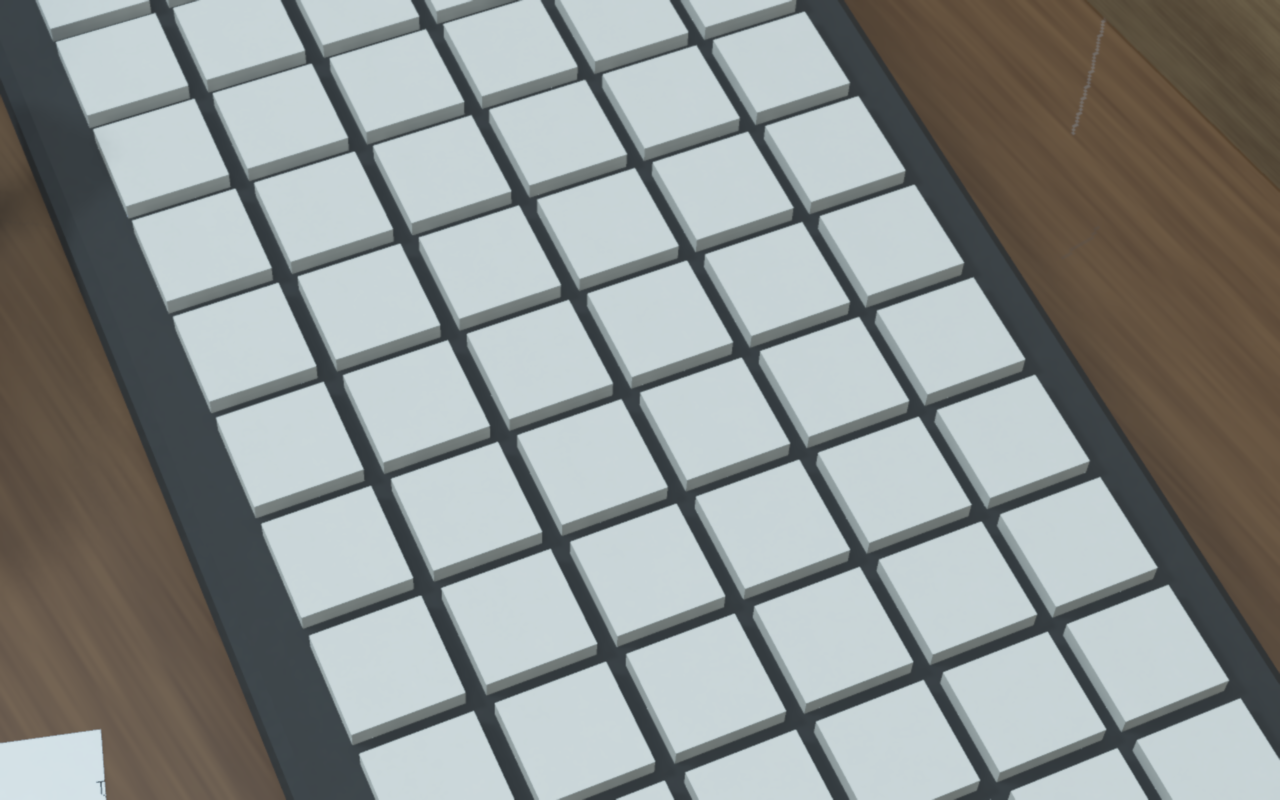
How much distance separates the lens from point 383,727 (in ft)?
1.145

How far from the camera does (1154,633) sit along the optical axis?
360 mm

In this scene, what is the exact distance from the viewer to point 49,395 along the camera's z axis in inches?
15.56

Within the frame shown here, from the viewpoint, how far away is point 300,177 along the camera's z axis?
399mm

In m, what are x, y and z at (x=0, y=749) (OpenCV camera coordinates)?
(-0.087, 0.048, 0.362)

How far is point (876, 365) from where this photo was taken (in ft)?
1.258

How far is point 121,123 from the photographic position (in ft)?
1.323

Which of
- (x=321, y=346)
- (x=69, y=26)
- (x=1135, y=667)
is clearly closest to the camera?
(x=1135, y=667)

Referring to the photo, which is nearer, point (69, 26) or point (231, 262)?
point (231, 262)

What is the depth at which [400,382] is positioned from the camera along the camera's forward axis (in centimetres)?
37.8

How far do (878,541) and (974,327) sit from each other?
0.131 feet

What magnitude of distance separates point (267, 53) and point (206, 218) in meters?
0.033

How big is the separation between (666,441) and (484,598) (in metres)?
0.036

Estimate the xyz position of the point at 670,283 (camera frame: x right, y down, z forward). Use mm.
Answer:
(4, -17, 390)

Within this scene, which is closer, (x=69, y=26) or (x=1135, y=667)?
(x=1135, y=667)

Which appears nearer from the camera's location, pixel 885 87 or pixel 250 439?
pixel 250 439

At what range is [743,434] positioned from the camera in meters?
0.376

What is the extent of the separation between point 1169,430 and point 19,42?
7.39 inches

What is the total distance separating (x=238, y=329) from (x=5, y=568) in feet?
0.156

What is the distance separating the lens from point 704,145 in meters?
0.409

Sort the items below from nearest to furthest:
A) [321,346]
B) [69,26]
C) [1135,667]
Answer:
1. [1135,667]
2. [321,346]
3. [69,26]

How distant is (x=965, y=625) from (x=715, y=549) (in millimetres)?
36

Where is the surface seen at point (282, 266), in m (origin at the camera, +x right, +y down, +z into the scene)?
(-0.053, -0.020, 0.393)
